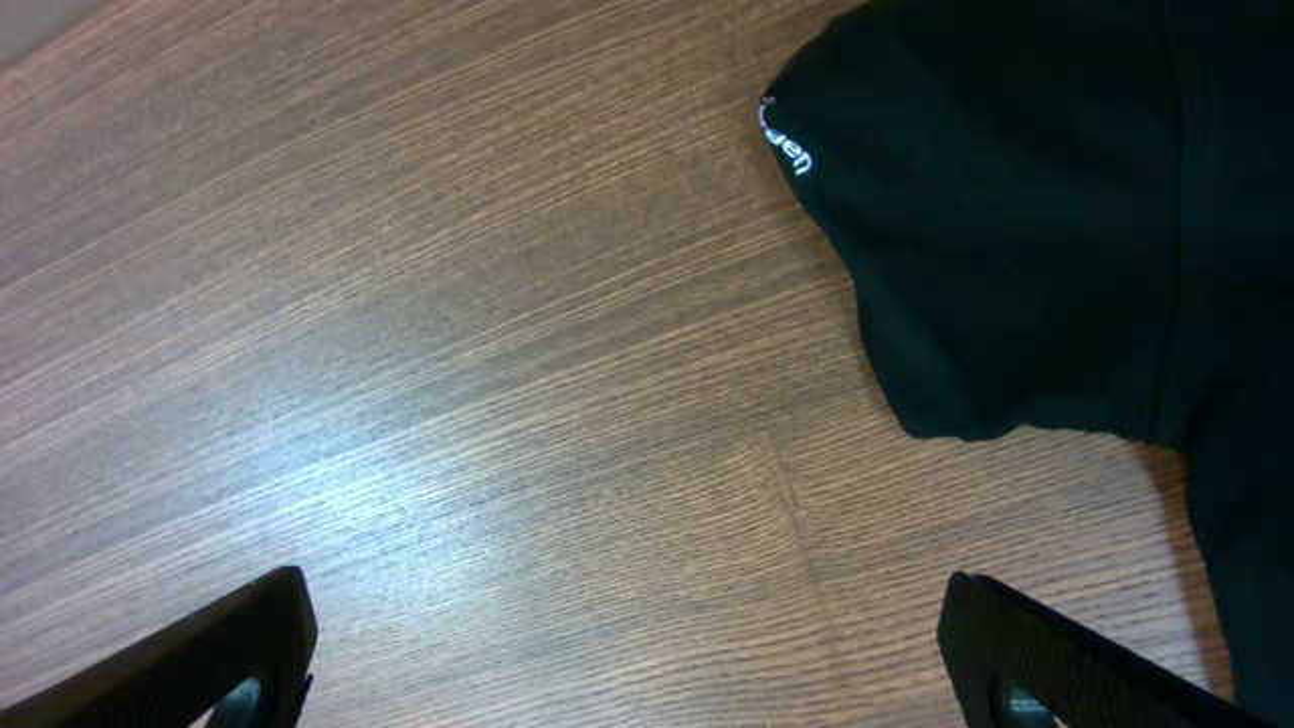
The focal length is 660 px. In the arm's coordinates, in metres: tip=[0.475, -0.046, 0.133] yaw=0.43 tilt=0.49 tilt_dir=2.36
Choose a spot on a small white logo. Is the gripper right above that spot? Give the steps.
Small white logo: pixel (801, 160)
Where the gripper would land: (716, 471)
Offset right in the picture: about 0.029 m
Offset up in the picture: about 0.103 m
Picture right, in the arm's axes = (cos(yaw), sin(yaw)) = (cos(0.43), sin(0.43)) = (0.909, 0.417)
Picture up, in the arm's axes = (-sin(yaw), cos(yaw)) = (-0.417, 0.909)
Move = offset right * picture right + offset up * picture up = 0.029 * (0.909, 0.417) + 0.103 * (-0.417, 0.909) = (-0.017, 0.106) m
Target = tip + move = (0.475, -0.046) + (-0.017, 0.106) = (0.458, 0.060) m
Distance to move = sqrt((-0.017)^2 + 0.106^2) = 0.107 m
Lined up (within 0.02 m)? 0.107 >= 0.02, so no
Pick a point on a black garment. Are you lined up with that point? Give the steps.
Black garment: pixel (1036, 144)
Where the gripper would land: (716, 471)
Offset right in the picture: about 0.097 m
Offset up in the picture: about 0.103 m
Picture right, in the arm's axes = (cos(yaw), sin(yaw)) = (cos(0.43), sin(0.43)) = (0.909, 0.417)
Picture up, in the arm's axes = (-sin(yaw), cos(yaw)) = (-0.417, 0.909)
Move = offset right * picture right + offset up * picture up = 0.097 * (0.909, 0.417) + 0.103 * (-0.417, 0.909) = (0.045, 0.134) m
Target = tip + move = (0.475, -0.046) + (0.045, 0.134) = (0.520, 0.088) m
Distance to move = sqrt(0.045^2 + 0.134^2) = 0.141 m
Lined up (within 0.02 m)? 0.141 >= 0.02, so no
